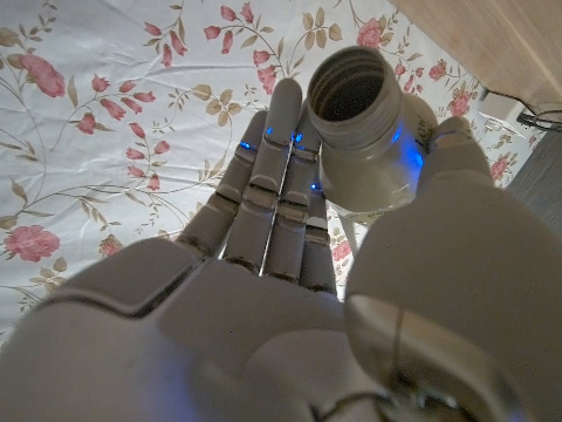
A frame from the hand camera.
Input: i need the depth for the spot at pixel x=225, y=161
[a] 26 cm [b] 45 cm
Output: b
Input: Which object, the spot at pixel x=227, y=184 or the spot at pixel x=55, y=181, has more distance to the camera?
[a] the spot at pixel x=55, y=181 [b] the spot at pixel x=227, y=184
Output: a
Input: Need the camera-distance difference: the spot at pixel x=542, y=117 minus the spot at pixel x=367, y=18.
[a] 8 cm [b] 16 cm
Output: b
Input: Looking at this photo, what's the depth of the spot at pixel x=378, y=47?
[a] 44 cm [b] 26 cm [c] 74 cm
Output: a
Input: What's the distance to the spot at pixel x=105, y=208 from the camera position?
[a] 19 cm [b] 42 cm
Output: b
